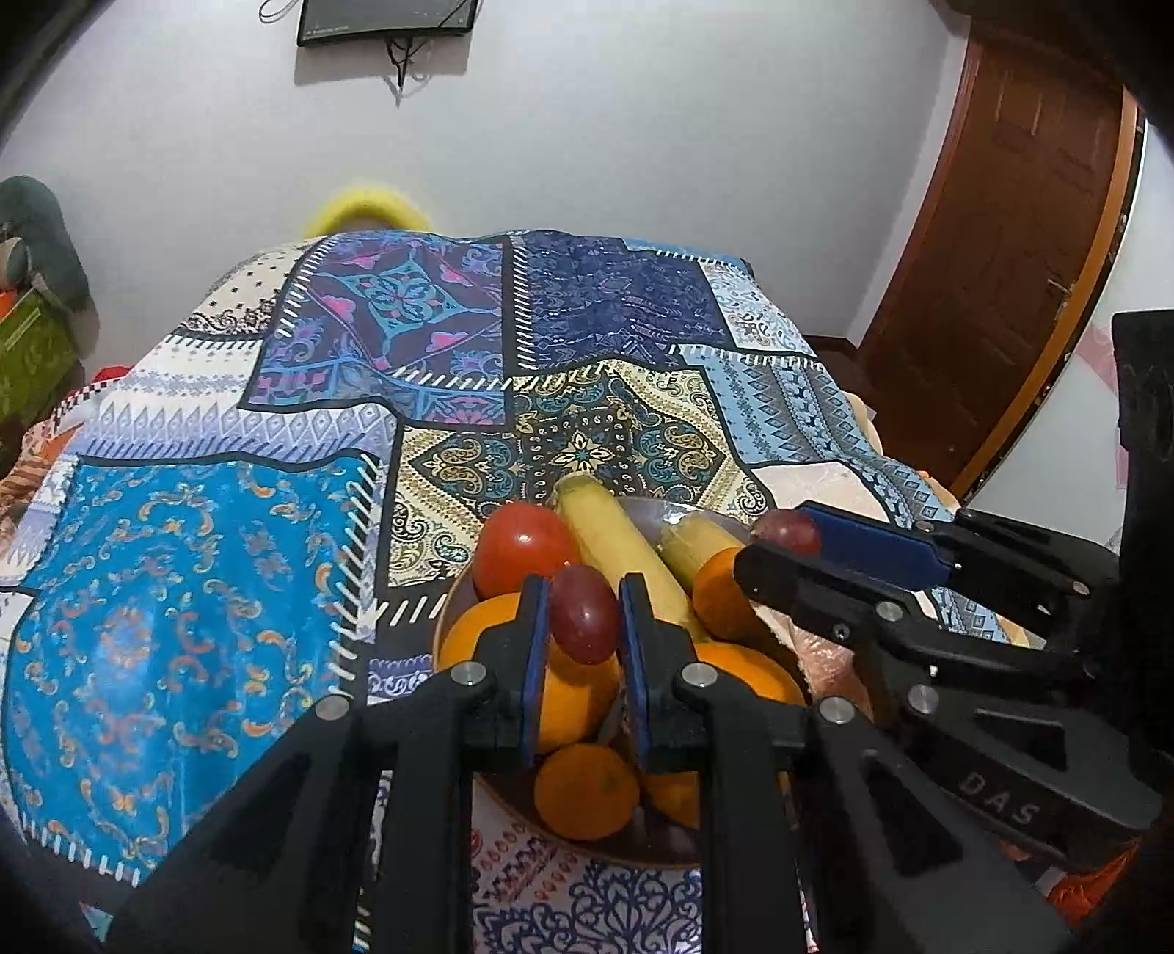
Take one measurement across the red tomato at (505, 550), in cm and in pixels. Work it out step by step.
True size: about 4.2 cm
Edges: (472, 564), (565, 525)
Size in pixels = sqrt((565 - 472)^2 + (564 - 525)^2) = 101 px
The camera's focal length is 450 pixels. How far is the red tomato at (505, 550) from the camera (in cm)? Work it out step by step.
Depth = focal length * true size / size in pixels = 450 * 4.2 / 101 = 18.7 cm
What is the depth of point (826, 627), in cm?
9.1
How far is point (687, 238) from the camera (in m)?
1.269
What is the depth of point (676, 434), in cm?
30.8
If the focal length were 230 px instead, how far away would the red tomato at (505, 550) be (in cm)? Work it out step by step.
Depth = focal length * true size / size in pixels = 230 * 4.2 / 101 = 9.6 cm
